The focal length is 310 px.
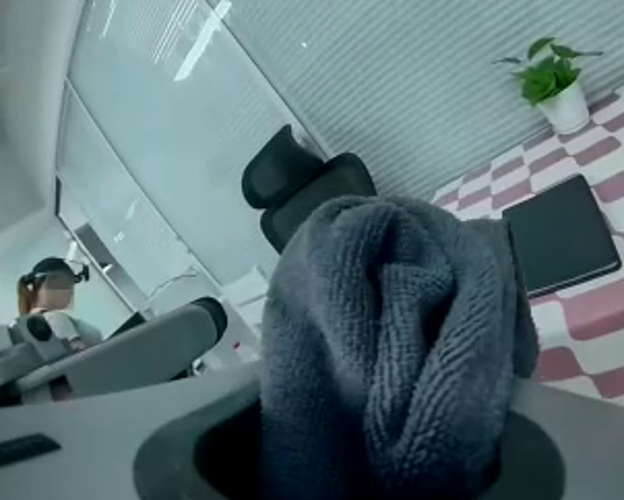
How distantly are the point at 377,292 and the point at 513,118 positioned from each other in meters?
0.841

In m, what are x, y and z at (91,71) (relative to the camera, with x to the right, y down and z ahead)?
(-1.197, -0.885, 1.318)

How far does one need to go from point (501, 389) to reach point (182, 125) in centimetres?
139.4

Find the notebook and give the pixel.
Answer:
[558,238]

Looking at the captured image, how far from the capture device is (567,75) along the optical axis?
17.12 inches

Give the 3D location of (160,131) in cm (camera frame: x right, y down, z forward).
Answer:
(-70.5, -51.8, 129.7)

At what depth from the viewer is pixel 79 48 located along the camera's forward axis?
1.273m

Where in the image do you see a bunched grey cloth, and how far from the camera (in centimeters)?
[391,352], 6.8 centimeters

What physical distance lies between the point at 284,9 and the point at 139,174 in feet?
3.990

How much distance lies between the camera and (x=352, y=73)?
2.595ft

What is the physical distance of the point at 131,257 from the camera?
7.250ft

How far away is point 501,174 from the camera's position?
2.024ft

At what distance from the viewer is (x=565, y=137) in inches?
19.86

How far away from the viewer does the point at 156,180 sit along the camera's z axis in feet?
4.996

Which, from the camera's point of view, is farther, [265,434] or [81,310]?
[81,310]

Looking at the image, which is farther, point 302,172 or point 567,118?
point 302,172

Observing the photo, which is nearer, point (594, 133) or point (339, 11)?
point (594, 133)

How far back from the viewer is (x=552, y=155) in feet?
1.631

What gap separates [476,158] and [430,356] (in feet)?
2.841
